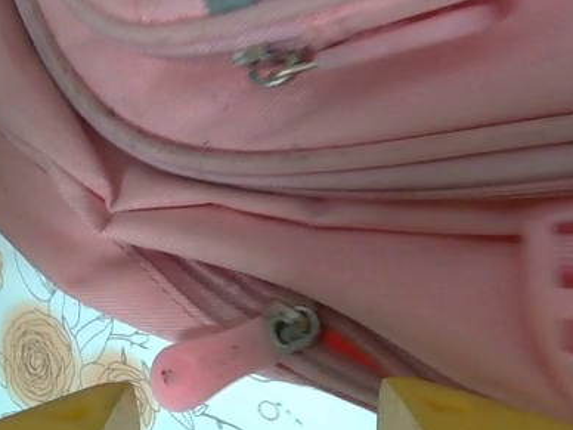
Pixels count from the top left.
<question>Looking at this photo, is point (x=62, y=336) or point (x=248, y=157) farther from where the picture was taken?</question>
<answer>point (x=62, y=336)</answer>
<question>Let me know the depth of point (x=14, y=138). [inches] Digits only.</question>
<answer>6</answer>
<question>What distance separates point (x=513, y=243) from the camera? [inches] Digits only.</question>
<answer>4</answer>
<question>Is the separation between point (x=403, y=256) and the camera under 8 inches? Reply YES or NO.</question>
<answer>YES</answer>
<question>dist point (x=248, y=157) to point (x=62, y=336)? [inches] Digits only.</question>
<answer>5</answer>
<question>Between point (x=14, y=138) and point (x=403, y=256), how far is it? [inches] Digits only.</question>
<answer>4</answer>
<question>Compute the depth of point (x=343, y=18) in camera coordinates. [inches] Digits only.</question>
<answer>4</answer>
<question>How far from the camera would you say point (x=495, y=417) is? [inches] Digits only.</question>
<answer>3</answer>
